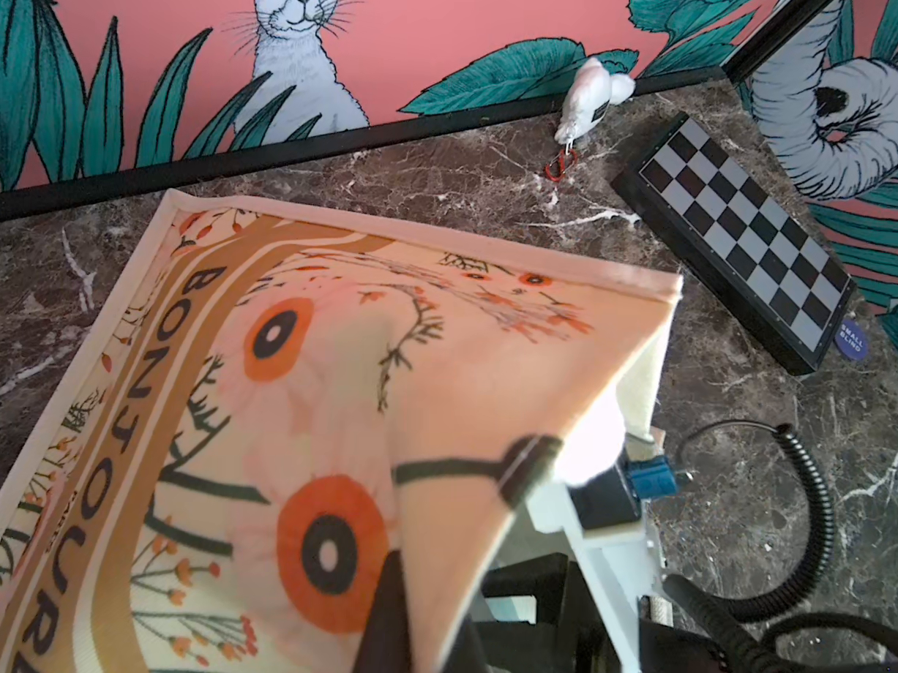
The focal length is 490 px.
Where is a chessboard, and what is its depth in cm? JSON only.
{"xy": [749, 252], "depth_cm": 55.1}
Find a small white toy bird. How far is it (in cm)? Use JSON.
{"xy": [599, 91], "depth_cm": 52.8}
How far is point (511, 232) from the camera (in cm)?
51.3
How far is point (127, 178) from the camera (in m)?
0.44
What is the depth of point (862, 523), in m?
0.50
